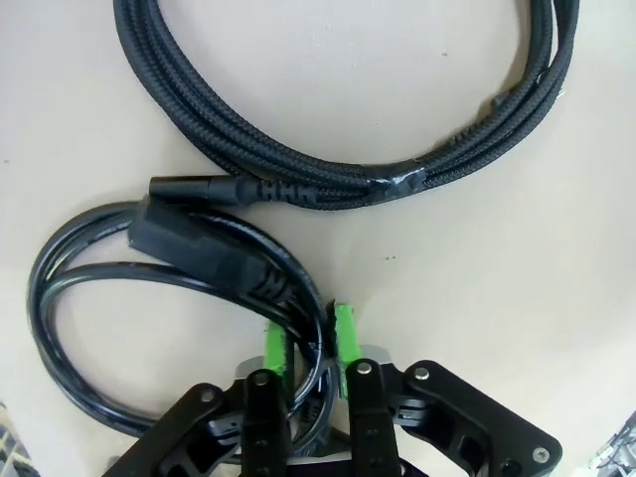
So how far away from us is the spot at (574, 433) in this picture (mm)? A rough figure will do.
approx. 242 mm
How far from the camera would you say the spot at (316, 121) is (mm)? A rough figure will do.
approx. 121 mm
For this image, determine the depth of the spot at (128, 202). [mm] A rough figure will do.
approx. 126 mm
